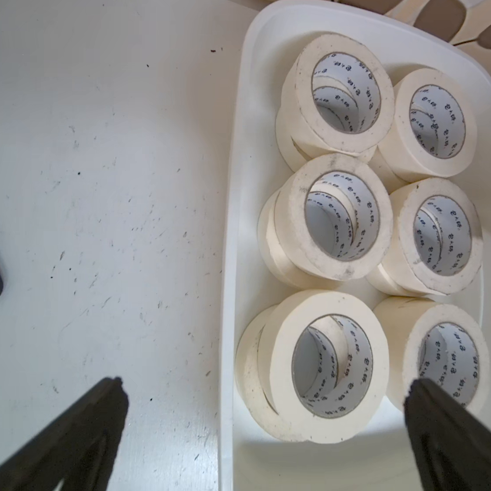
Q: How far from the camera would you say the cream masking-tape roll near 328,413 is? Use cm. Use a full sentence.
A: The range from the camera to the cream masking-tape roll near 328,413 is 25.1 cm.
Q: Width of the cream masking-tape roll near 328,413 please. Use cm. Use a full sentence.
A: The span of the cream masking-tape roll near 328,413 from edge to edge is 12.0 cm.
